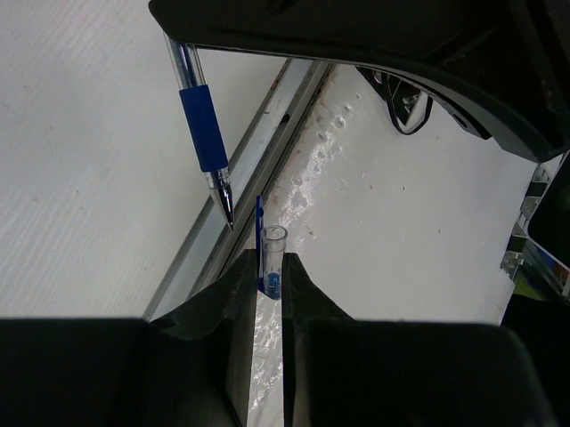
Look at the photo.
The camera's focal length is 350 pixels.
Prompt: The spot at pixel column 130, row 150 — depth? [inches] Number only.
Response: 10.2

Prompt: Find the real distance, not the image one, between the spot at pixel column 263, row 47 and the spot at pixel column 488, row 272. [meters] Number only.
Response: 0.660

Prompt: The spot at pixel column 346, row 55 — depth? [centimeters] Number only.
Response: 9.4

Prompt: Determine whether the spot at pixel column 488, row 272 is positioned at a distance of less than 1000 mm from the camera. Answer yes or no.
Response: yes

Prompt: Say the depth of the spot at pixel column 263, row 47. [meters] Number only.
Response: 0.098

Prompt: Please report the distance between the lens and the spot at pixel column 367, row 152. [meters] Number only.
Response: 0.400

